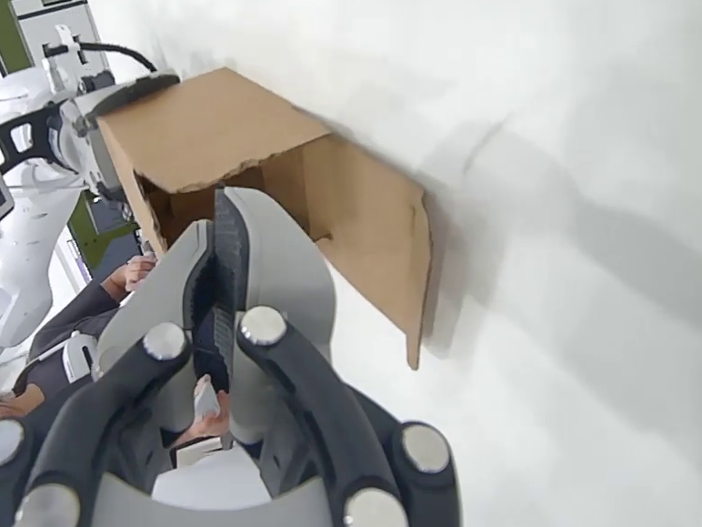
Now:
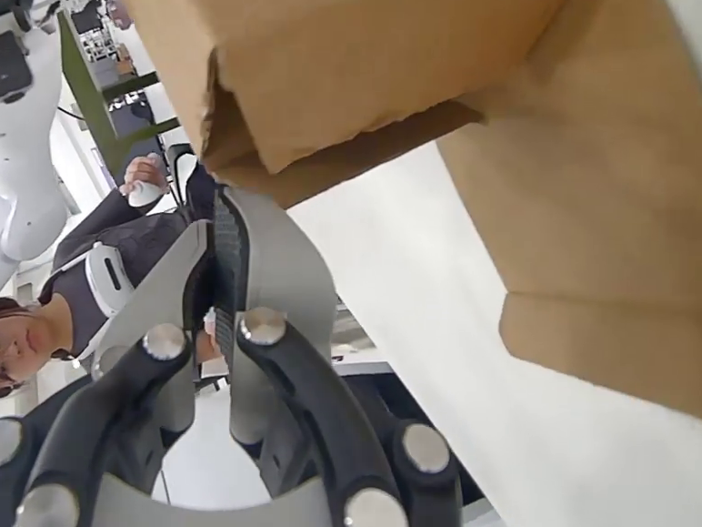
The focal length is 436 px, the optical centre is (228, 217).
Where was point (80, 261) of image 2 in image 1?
[58, 350]
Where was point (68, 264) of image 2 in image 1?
[45, 353]
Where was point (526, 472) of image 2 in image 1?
hidden
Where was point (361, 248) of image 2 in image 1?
hidden
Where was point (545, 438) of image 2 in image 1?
hidden
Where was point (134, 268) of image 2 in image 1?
hidden
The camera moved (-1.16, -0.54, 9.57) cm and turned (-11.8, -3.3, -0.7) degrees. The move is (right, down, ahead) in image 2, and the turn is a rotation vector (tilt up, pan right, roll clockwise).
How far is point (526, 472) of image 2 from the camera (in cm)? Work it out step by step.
Match in image 1: hidden, so can't triangulate
Depth by eye ≈ 18.3 cm
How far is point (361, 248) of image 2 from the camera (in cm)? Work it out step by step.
Match in image 1: hidden, so can't triangulate
Depth by eye ≈ 26.7 cm
